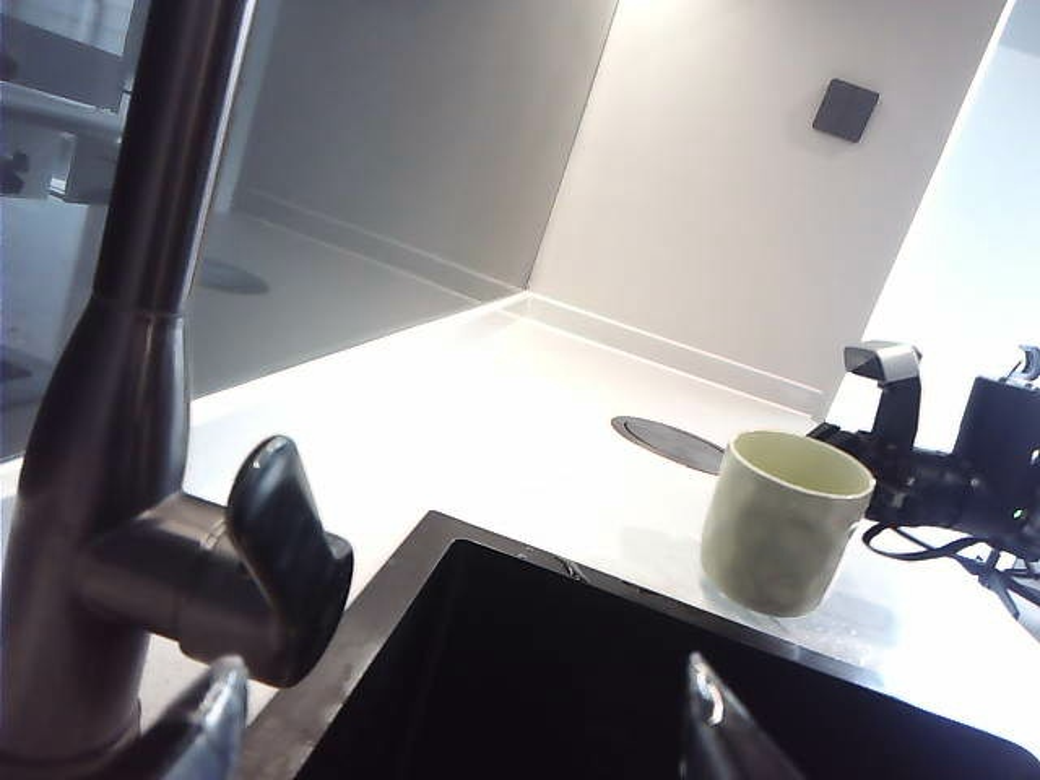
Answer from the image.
Please, the length of the mug at pixel column 784, row 522?
a: 0.12 m
b: 0.03 m
c: 0.08 m
d: 0.05 m
a
